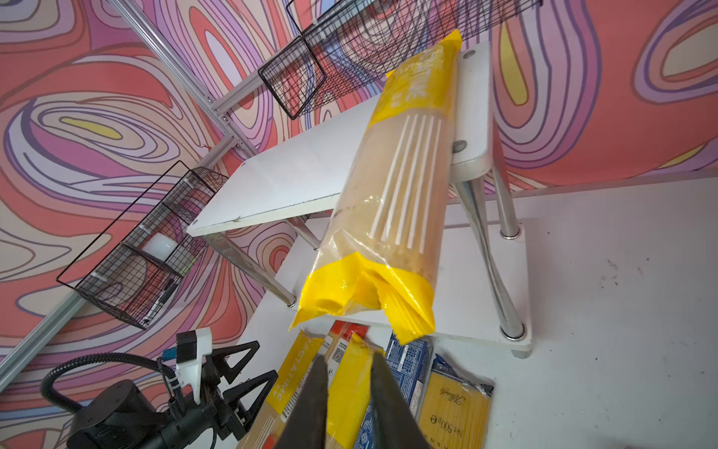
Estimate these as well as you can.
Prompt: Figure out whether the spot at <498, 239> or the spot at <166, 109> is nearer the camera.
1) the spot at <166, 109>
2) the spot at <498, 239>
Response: 2

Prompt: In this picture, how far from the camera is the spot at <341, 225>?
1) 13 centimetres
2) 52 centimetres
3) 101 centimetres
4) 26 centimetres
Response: 1

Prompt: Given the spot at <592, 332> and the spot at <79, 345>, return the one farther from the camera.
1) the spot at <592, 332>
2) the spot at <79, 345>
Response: 2

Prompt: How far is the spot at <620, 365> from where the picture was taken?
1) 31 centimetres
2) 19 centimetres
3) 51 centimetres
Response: 1

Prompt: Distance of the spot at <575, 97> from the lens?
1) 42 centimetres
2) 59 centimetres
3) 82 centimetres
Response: 1

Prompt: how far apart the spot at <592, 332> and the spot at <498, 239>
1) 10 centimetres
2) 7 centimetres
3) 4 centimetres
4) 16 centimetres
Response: 4

